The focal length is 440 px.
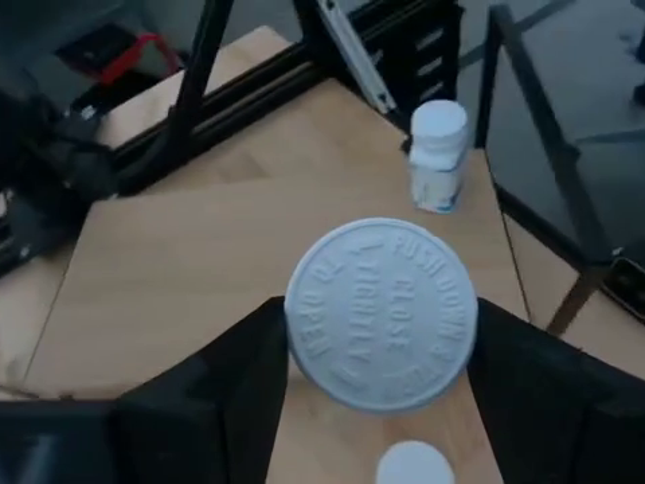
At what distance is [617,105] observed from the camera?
150.1 cm

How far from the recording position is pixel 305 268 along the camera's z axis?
0.329 ft

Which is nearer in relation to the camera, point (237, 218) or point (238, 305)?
point (238, 305)

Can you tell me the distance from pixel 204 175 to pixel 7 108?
19.2 centimetres

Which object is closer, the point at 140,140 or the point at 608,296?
the point at 608,296

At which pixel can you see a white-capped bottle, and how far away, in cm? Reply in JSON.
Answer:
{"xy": [379, 313], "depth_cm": 9.6}

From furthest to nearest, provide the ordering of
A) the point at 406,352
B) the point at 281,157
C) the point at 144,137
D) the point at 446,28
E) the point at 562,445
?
the point at 446,28 > the point at 144,137 > the point at 281,157 > the point at 406,352 > the point at 562,445

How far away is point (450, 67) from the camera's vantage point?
2.160 feet

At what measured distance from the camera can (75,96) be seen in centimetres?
203.3

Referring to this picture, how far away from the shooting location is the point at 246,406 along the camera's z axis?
0.069 metres

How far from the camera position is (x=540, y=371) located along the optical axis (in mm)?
70

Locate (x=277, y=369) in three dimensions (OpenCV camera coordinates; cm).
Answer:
(-0.9, 2.5, 8.7)

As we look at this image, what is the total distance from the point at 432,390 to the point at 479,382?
0.011 metres

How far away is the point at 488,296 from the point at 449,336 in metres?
0.243

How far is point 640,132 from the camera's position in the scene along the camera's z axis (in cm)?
128.2

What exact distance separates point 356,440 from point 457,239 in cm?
17.5

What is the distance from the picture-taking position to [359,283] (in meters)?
0.098

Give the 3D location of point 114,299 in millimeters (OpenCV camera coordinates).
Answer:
(-184, 51, 393)
